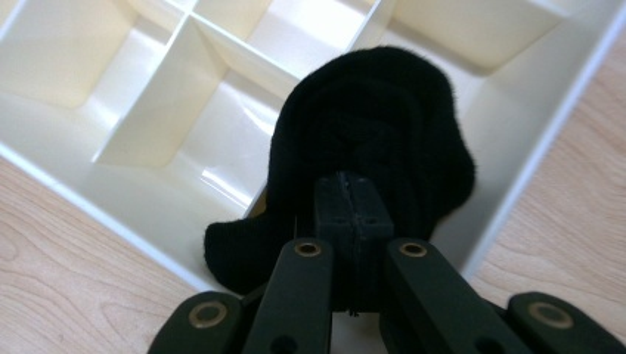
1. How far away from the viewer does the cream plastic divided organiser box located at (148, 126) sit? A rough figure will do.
Looks like 13 centimetres.
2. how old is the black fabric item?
can't tell from a photo
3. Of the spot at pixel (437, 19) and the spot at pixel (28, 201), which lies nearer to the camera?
Pretty sure it's the spot at pixel (437, 19).
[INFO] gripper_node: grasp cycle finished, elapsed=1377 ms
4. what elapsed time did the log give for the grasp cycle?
The log gives 1377 ms.
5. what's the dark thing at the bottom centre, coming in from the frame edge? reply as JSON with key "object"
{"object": "black robot gripper"}
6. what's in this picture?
A black gripper is over a piece of black fabric, possibly a sock, in a cream divided plastic box on a light wood-grain surface.
